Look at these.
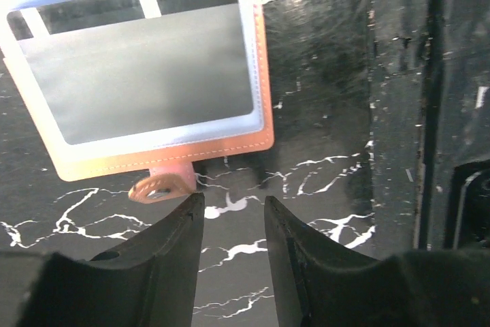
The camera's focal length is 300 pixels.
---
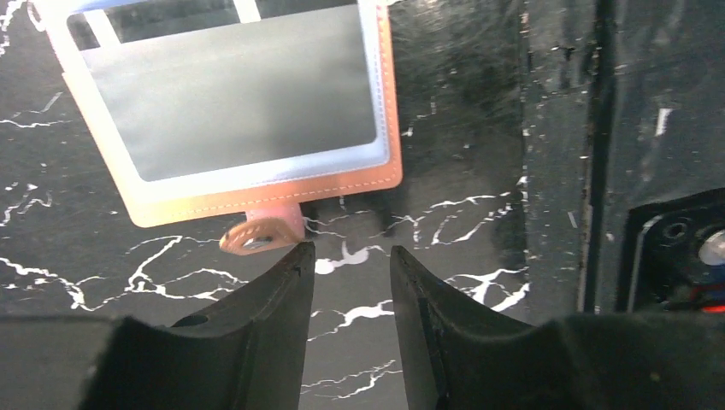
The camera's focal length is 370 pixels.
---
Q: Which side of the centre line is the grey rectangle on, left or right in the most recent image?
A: left
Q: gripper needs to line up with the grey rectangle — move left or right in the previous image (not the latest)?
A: left
